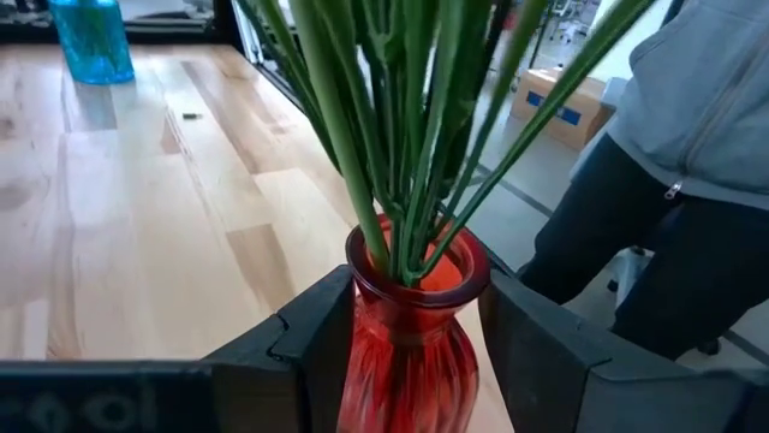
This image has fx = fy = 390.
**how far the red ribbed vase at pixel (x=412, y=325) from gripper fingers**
17 millimetres

